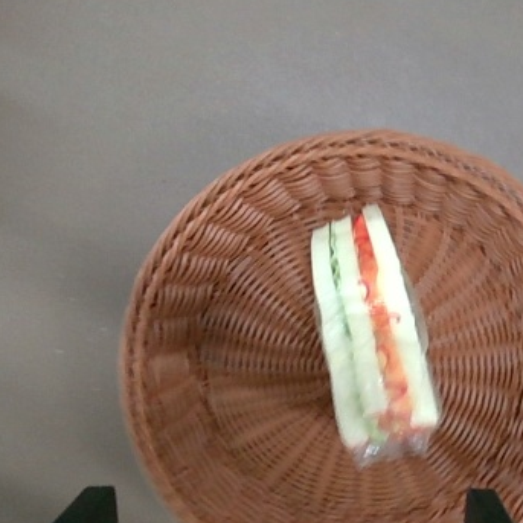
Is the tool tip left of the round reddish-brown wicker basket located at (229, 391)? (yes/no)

no

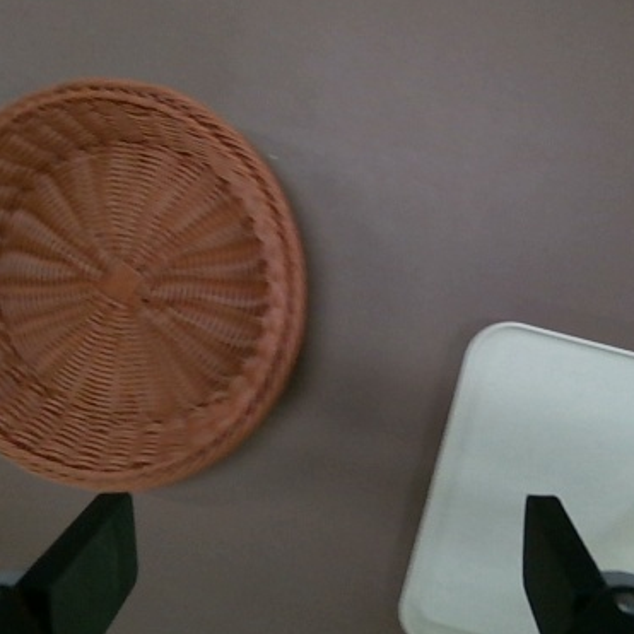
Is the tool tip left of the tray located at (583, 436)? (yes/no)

yes

